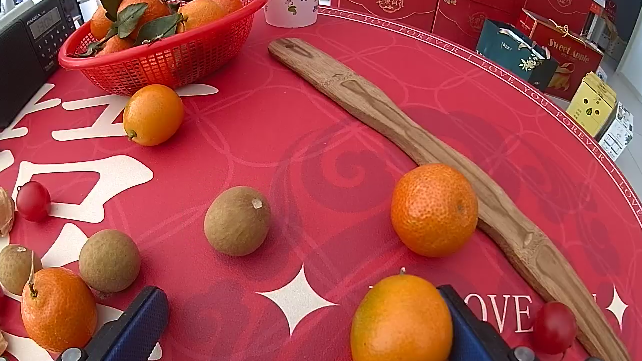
Question: Which has less clearance from the photo's bottom edge, the mandarin at (58, 309) or the longan?
Answer: the mandarin

Question: With the camera turning rightward, would whatever is at the centre of the current view leave the shot later or earlier than the mandarin at (58, 309)?
Answer: later

Question: A curtain is lowered over the photo from its top edge. Which of the longan or the orange kumquat gets covered first?
Answer: the longan

Question: To keep the mandarin at (58, 309) in the shot while discarding one half, left or right, which half goes?
Answer: right

Question: If the image's left-right axis were kept as is, which side of the orange kumquat would the longan be on: right or left?
Answer: left

Question: Does nudging the orange kumquat toward the right edge of the picture mean closing in on the longan sideways?
Answer: no

